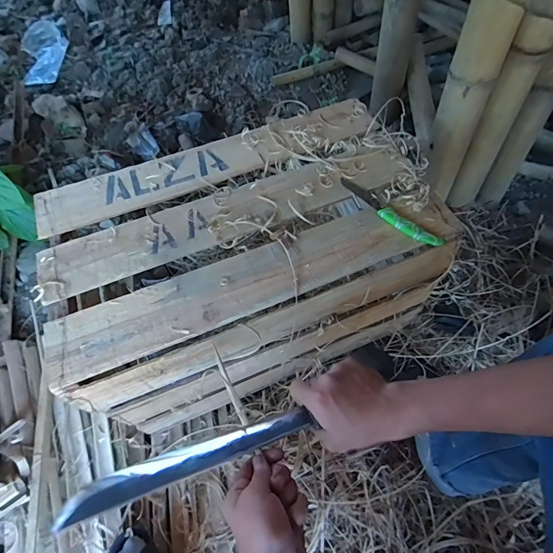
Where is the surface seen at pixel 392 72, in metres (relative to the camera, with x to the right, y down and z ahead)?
(0.340, -0.600, 1.106)

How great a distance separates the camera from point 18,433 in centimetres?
74.4

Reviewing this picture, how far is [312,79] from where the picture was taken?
1.297m

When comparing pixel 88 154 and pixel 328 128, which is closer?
pixel 328 128

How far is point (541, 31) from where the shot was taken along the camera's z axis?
1.915 ft

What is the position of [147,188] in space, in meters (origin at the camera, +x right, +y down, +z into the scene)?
(-0.209, -0.143, 0.611)

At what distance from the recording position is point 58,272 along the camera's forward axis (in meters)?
0.533

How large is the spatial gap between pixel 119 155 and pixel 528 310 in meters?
1.163

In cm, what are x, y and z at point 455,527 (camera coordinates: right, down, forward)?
(31.5, 44.1, 66.1)

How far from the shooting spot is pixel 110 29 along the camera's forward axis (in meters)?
1.534

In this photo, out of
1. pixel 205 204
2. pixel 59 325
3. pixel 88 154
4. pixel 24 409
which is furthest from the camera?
pixel 88 154

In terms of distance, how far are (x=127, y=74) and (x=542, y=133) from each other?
1326 millimetres

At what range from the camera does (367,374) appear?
1.368 feet

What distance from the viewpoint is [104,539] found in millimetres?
676

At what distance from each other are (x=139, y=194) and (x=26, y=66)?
4.034ft

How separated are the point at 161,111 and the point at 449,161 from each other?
0.977m

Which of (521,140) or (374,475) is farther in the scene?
(521,140)

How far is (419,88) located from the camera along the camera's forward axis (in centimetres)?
111.9

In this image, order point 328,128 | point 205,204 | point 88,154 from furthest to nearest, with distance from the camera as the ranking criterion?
point 88,154, point 328,128, point 205,204

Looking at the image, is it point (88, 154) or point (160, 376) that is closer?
point (160, 376)

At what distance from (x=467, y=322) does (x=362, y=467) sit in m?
0.333

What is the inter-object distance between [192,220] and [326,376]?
31.0 cm

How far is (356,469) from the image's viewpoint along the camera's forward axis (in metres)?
0.671
